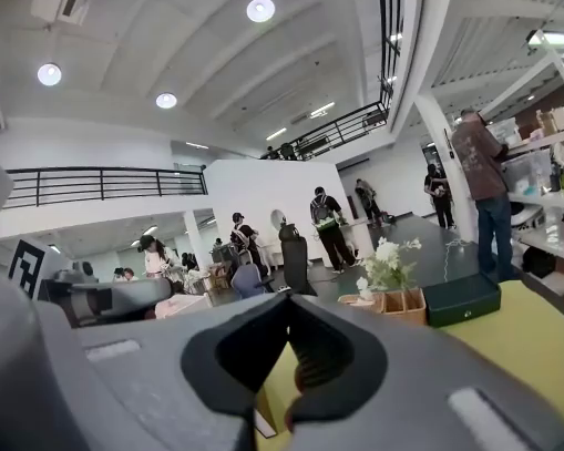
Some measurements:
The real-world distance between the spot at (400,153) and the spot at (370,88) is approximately 2.35 metres.
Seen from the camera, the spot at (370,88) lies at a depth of 3.95 metres.
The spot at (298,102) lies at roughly 5.35 metres from the camera.
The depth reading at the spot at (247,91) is 4.35 metres.
